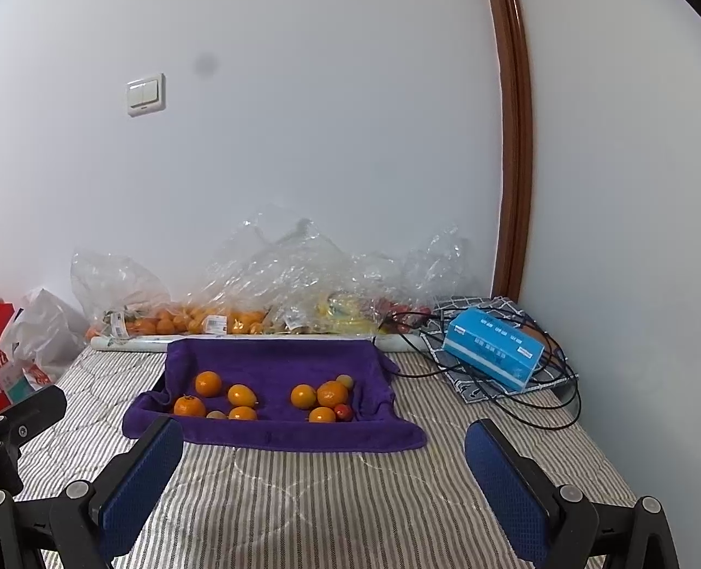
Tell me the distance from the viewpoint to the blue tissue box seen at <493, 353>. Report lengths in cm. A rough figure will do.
48 centimeters
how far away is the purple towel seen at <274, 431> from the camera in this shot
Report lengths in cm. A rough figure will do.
36 centimeters
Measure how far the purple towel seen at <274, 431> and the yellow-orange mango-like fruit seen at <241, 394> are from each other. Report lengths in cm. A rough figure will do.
9 centimeters
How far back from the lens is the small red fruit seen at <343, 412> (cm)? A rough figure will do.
41 centimeters
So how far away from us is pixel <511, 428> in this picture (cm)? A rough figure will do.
40 centimeters
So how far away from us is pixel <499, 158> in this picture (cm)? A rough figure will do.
69 centimeters
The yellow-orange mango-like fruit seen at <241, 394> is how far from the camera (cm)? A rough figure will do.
42 centimeters
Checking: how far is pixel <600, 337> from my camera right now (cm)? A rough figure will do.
46 centimeters
